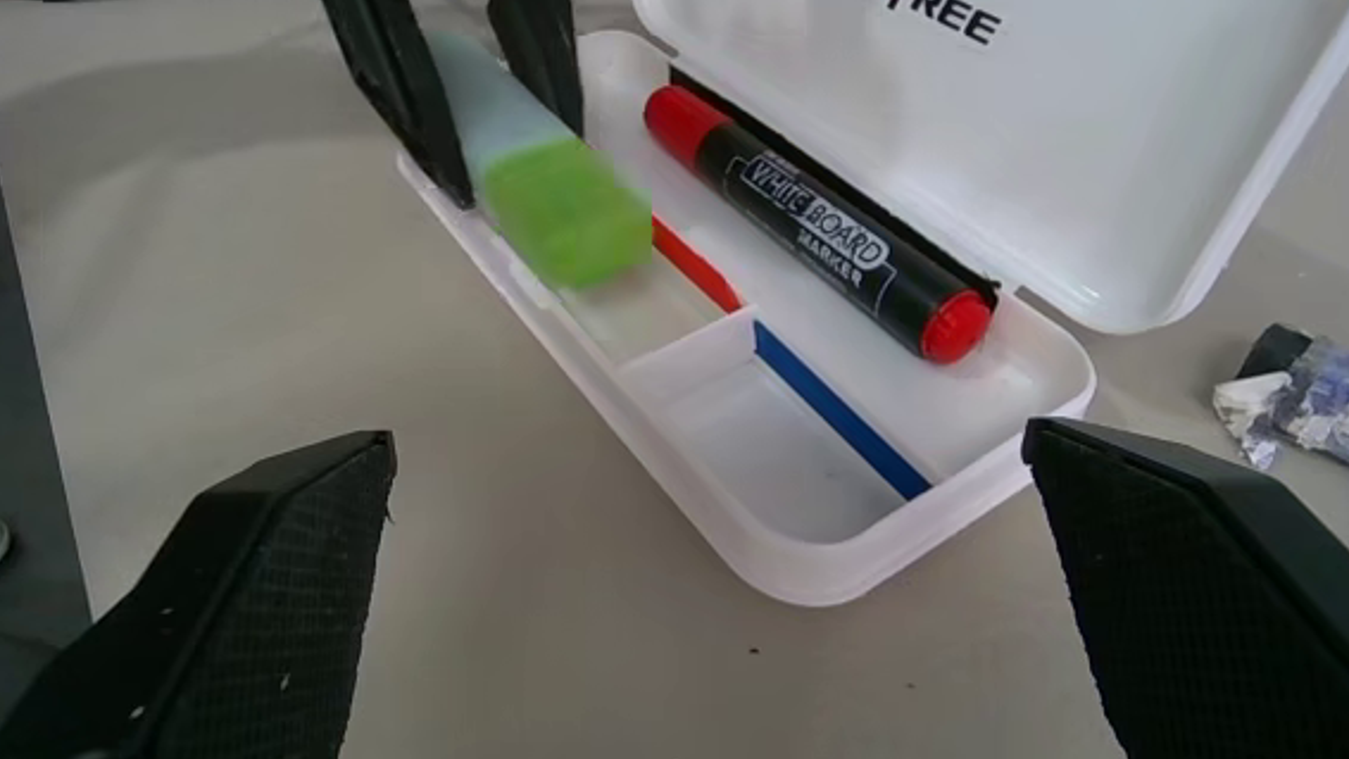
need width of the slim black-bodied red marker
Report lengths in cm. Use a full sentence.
Side to side, the width of the slim black-bodied red marker is about 1.7 centimetres.

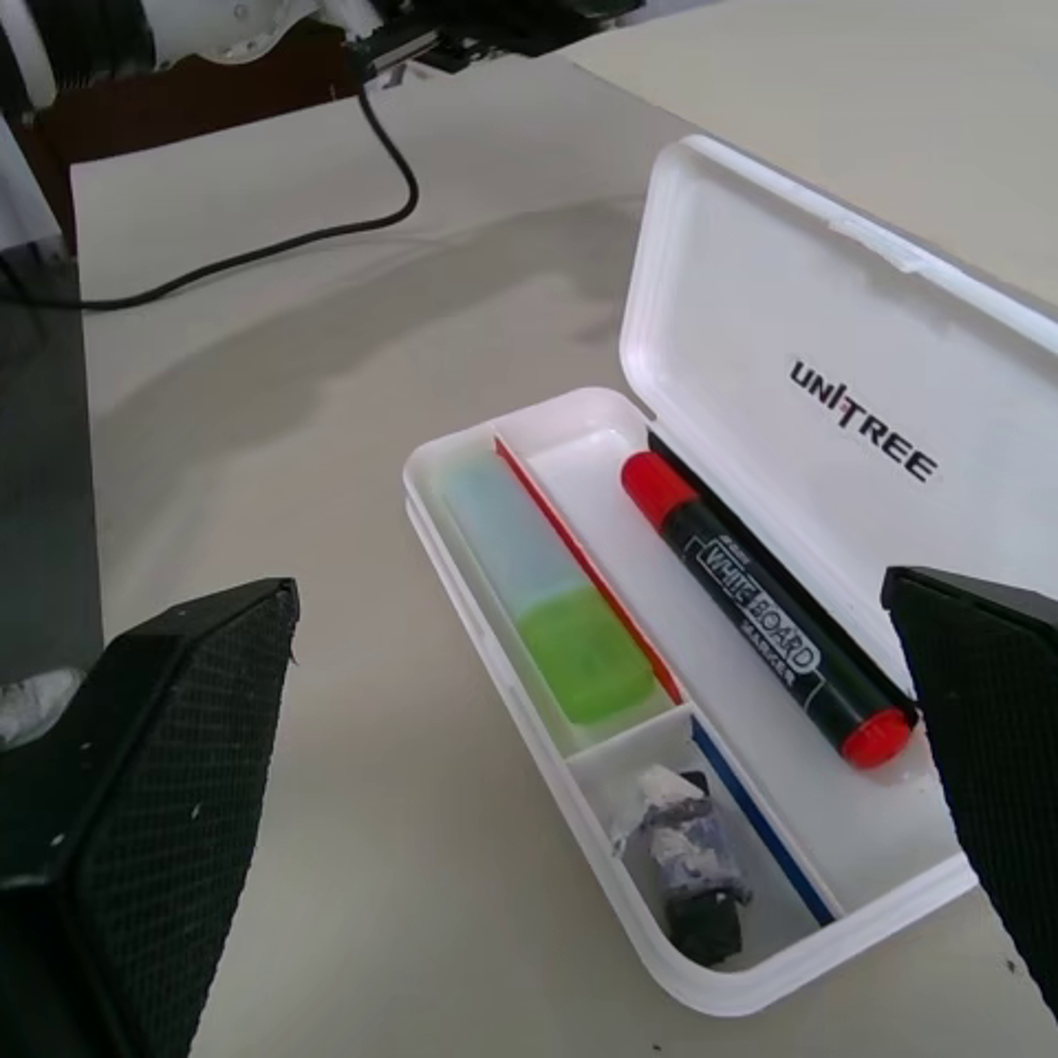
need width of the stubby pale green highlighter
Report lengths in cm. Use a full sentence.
Side to side, the width of the stubby pale green highlighter is about 2.5 centimetres.

